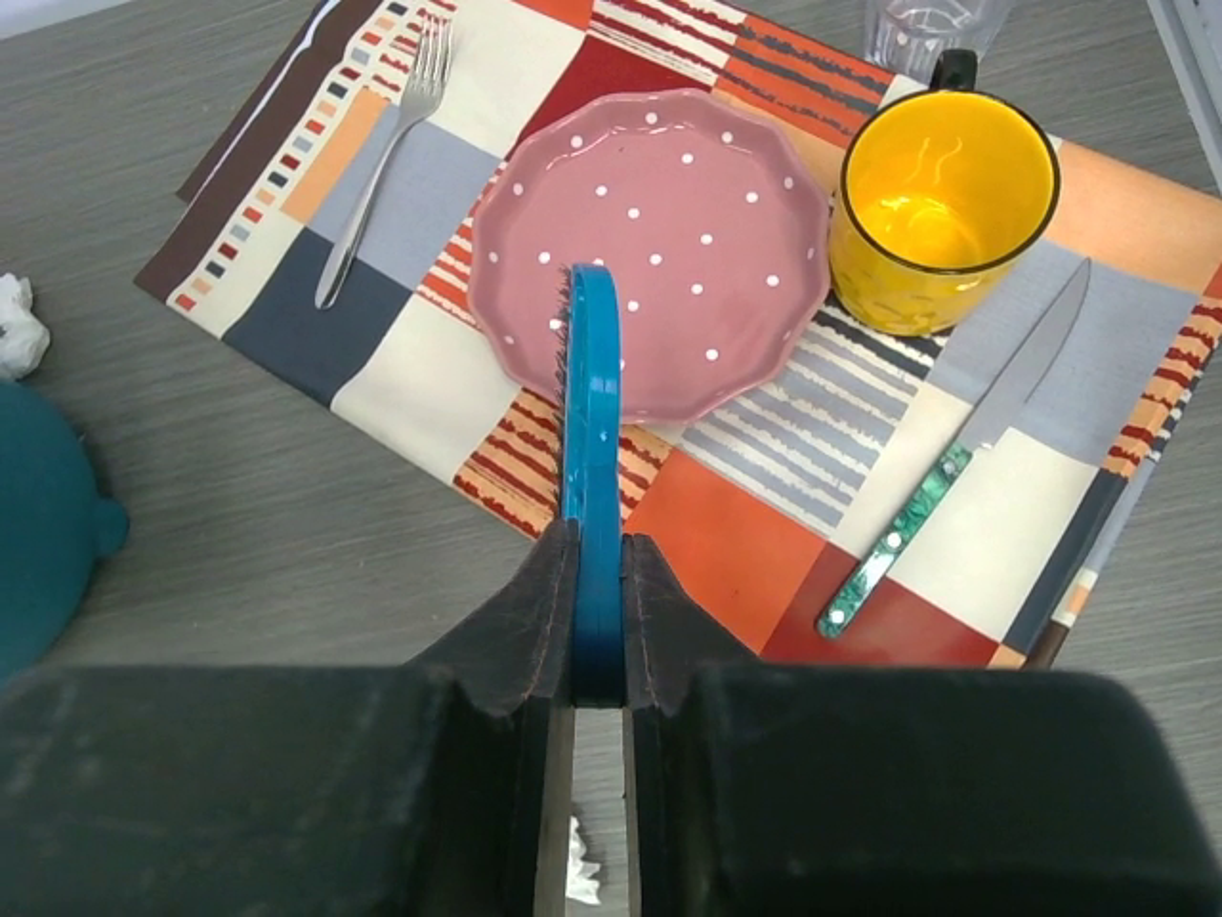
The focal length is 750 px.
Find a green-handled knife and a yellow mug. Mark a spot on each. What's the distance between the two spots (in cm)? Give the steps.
Green-handled knife: pixel (1041, 344), depth ≈ 37.5 cm
Yellow mug: pixel (948, 190), depth ≈ 37.7 cm
Gap in the image plane ≈ 9.2 cm
Depth gap = 37.7 − 37.5 = 0.2 cm
Total distance = √(gap in the image plane² + depth gap²) = √(9.2² + 0.2²) = 9.2 cm
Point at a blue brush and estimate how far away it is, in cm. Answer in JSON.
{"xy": [587, 371], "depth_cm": 16.6}
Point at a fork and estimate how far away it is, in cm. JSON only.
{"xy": [430, 71], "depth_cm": 47.0}
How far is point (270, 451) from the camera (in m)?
0.439
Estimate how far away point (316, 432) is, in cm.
43.7
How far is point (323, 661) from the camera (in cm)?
40.8
